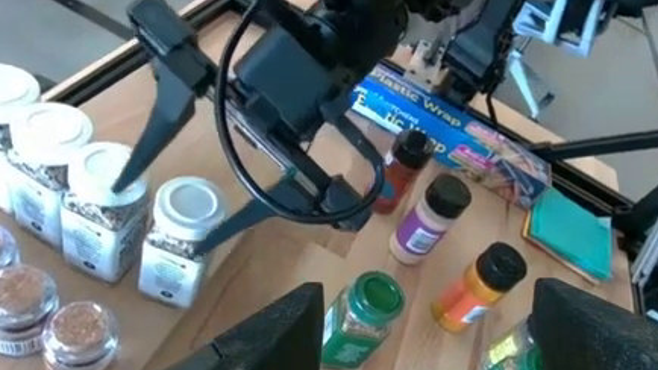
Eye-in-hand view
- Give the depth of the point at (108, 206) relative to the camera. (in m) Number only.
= 0.324
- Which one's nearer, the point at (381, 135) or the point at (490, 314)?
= point at (490, 314)
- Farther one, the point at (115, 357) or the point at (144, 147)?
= point at (115, 357)
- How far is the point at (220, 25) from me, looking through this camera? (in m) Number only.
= 0.751
